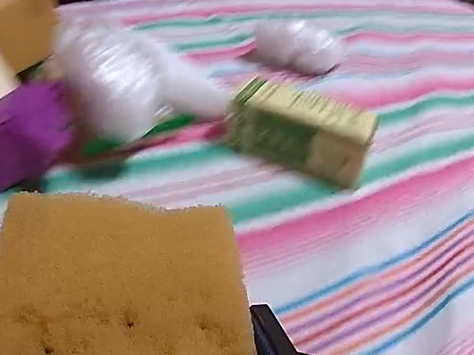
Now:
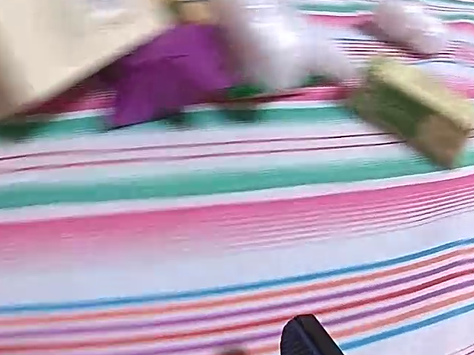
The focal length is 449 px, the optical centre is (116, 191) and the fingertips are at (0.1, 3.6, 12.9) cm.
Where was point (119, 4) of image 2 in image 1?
out of view
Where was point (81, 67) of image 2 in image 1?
out of view
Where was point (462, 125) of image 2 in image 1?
[359, 139]
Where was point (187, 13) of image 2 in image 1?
[45, 72]
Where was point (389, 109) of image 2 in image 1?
[271, 137]
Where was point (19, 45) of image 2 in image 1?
out of view
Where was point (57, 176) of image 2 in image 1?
out of view
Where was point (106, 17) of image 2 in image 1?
out of view
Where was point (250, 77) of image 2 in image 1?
[100, 130]
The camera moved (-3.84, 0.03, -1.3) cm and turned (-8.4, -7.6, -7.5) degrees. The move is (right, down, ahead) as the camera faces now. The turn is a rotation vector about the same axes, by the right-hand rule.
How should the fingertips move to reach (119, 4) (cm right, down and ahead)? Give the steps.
In image 1: out of view, so can't triangulate
Estimated depth ≈ 20.3 cm
Right of the camera ≈ 0.1 cm
Down from the camera ≈ -9.0 cm
From the fingertips = (right, down, depth) − fingertips = (0.1, -9.0, 20.3) − (0.1, 3.6, 12.9) = (0.0, -12.6, 7.4) cm
Between the fingers? no
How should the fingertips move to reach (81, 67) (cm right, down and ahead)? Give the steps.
In image 1: out of view, so can't triangulate
Estimated depth ≈ 19.0 cm
Right of the camera ≈ -1.5 cm
Down from the camera ≈ -5.4 cm
From the fingertips = (right, down, depth) − fingertips = (-1.5, -5.4, 19.0) − (0.1, 3.6, 12.9) = (-1.6, -9.0, 6.1) cm
Between the fingers? no
